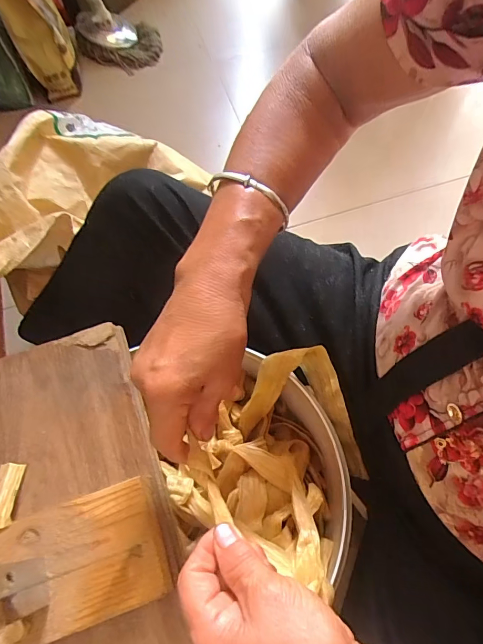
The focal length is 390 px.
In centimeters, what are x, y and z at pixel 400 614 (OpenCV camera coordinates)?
(14.3, 26.2, 33.3)

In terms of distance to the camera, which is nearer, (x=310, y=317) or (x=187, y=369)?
(x=187, y=369)

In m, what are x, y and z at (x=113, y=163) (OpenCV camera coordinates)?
(-0.175, -0.219, 0.557)

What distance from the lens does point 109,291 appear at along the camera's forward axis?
48.9 cm

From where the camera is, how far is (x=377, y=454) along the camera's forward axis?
1.295 ft

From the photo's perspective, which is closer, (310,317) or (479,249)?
(479,249)

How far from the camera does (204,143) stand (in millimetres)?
1397

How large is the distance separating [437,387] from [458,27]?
21.9cm

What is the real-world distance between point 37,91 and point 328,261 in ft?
3.560

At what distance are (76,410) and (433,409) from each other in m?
0.316

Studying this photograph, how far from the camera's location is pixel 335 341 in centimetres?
42.1

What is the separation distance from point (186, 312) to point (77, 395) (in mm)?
191

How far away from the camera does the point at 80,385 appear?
386 mm

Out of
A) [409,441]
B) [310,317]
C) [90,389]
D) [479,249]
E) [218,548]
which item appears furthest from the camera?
[310,317]

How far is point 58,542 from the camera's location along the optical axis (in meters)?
0.311

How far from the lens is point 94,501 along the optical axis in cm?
32.3

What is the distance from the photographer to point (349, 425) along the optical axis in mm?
402

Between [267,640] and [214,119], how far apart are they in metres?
1.435

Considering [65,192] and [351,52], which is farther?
[65,192]

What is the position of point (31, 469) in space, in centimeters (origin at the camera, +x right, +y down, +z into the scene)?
(-18.3, 13.1, 35.4)

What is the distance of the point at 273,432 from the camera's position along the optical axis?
472 mm

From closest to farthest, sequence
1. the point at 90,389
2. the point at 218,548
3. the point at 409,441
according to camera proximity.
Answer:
the point at 218,548, the point at 409,441, the point at 90,389

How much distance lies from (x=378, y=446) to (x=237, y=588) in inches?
8.89
